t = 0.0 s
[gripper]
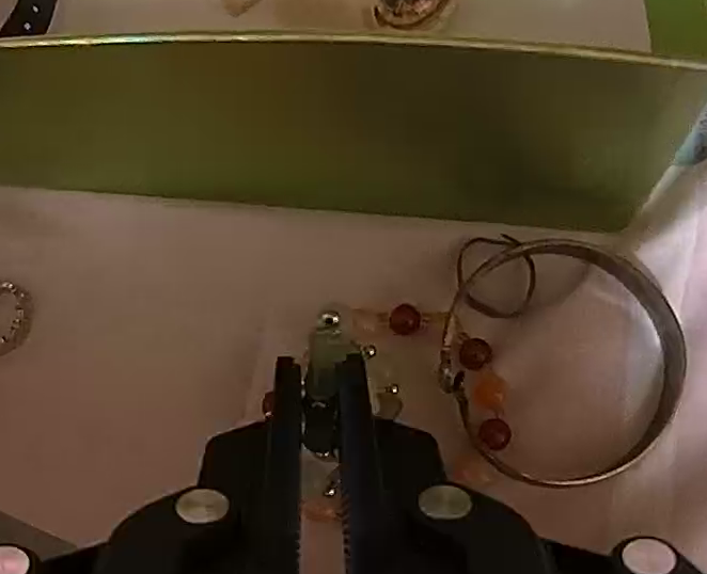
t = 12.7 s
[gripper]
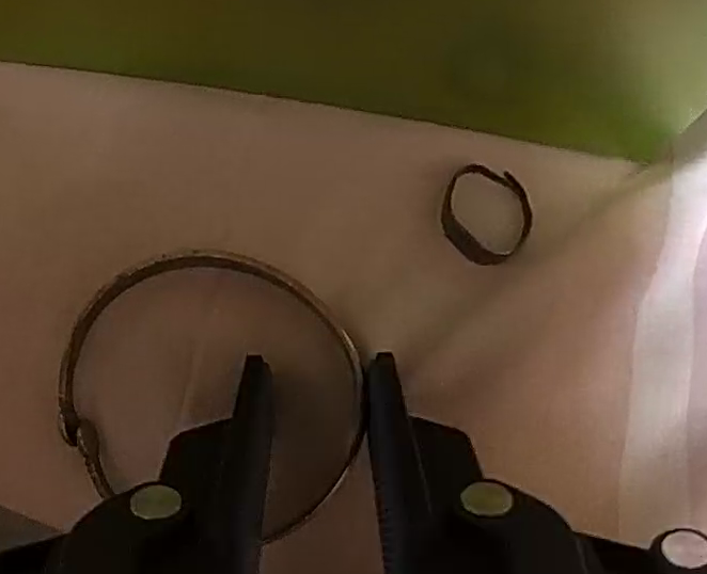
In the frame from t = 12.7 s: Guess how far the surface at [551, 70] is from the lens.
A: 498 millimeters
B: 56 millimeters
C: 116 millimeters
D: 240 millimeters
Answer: C
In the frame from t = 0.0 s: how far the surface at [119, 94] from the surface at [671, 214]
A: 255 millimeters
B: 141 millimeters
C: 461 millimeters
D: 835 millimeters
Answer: B
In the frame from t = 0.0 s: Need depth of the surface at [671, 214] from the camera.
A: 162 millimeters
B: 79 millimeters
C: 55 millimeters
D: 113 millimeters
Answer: A
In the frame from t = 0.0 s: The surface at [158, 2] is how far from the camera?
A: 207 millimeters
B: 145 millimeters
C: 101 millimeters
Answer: A
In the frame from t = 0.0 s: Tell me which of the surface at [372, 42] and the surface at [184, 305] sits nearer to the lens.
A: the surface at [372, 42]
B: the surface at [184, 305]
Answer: A
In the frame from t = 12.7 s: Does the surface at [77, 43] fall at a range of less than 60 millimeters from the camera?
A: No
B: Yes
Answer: A
